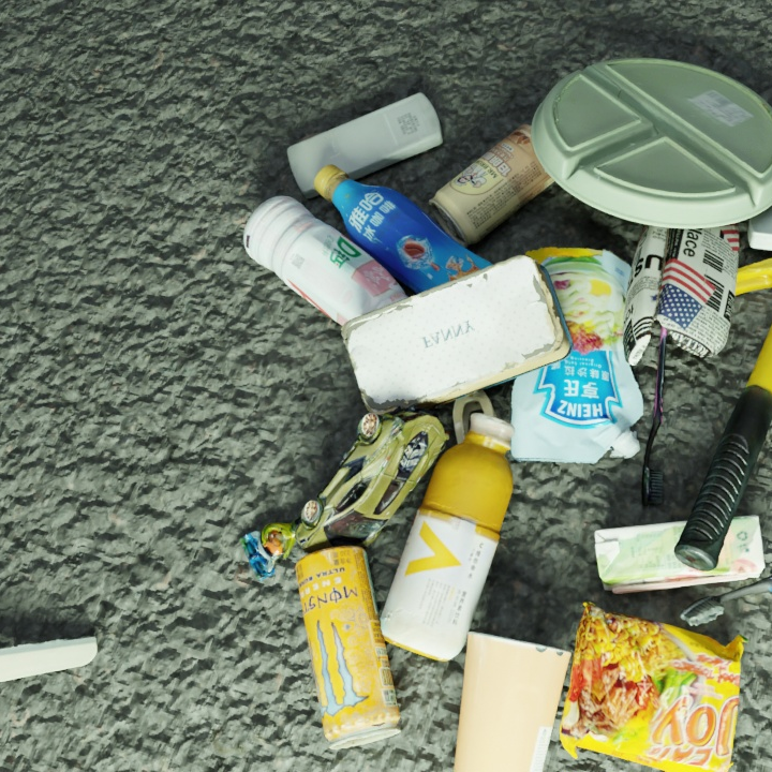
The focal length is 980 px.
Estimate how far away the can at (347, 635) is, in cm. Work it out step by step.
Edges: (326, 548), (366, 744)
Physical span ≈ 15.5 cm
Apparent span = √((366 − 326)² + (744 − 548)²) = 200 px
Depth = focal length × physical span ÷ apparent span = 980 × 15.5 ÷ 200 = 76.0 cm
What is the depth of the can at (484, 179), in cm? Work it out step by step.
Edges: (435, 219), (532, 144)
Physical span ≈ 11.1 cm
Apparent span = √((532 − 435)² + (219 − 144)²) = 123 px
Depth = focal length × physical span ÷ apparent span = 980 × 11.1 ÷ 123 = 88.4 cm
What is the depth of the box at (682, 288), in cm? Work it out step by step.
Edges: (701, 228), (701, 358)
Physical span ≈ 10.7 cm
Apparent span = 358 − 228 = 130 px
Depth = focal length × physical span ÷ apparent span = 980 × 10.7 ÷ 130 = 80.7 cm
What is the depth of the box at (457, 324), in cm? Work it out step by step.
Edges: (355, 377), (557, 300)
Physical span ≈ 17.3 cm
Apparent span = √((557 − 355)² + (377 − 300)²) = 216 px
Depth = focal length × physical span ÷ apparent span = 980 × 17.3 ÷ 216 = 78.5 cm
